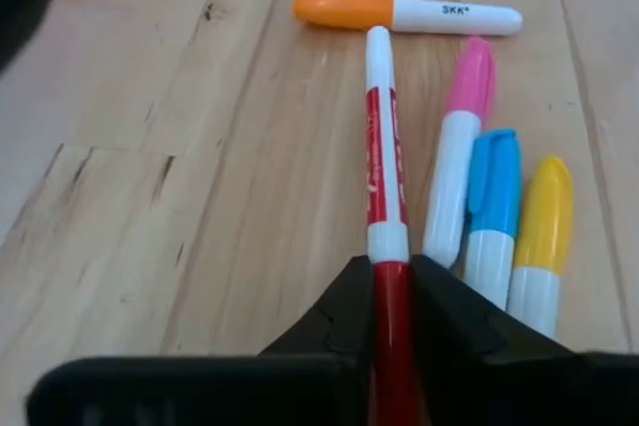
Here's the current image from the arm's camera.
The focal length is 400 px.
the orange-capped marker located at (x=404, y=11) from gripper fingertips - 0.080 m
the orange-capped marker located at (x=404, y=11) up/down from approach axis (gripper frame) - 0.070 m up
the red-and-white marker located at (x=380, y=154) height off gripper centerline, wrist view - 0.035 m up
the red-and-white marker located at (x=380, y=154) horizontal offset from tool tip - 0.004 m to the left
